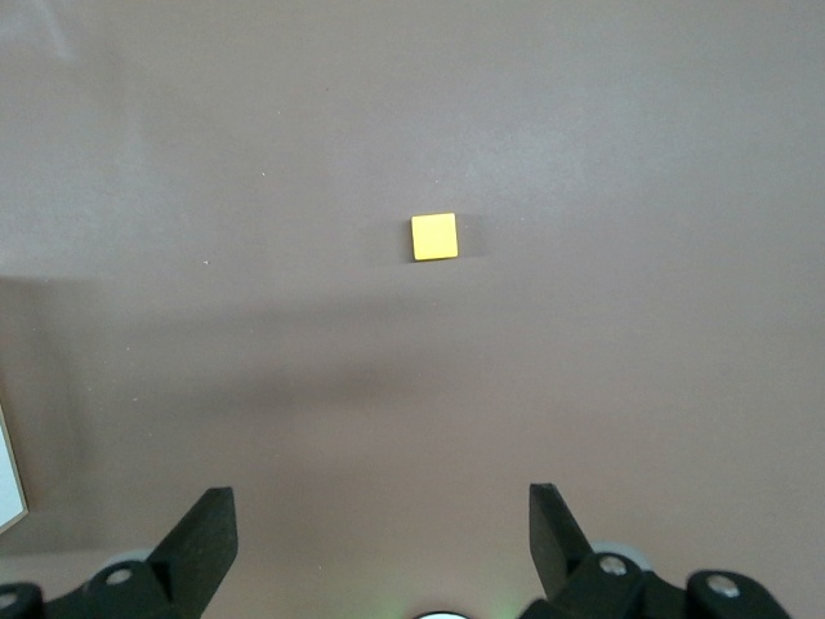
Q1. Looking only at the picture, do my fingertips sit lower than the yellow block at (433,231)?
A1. Yes.

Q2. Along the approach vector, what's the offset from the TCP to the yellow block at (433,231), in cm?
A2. Close to 43.3 centimetres.

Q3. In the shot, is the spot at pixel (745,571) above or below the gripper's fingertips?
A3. In the shot, the spot at pixel (745,571) is below the gripper's fingertips.

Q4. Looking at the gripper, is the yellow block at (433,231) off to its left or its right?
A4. Right, no doubt.

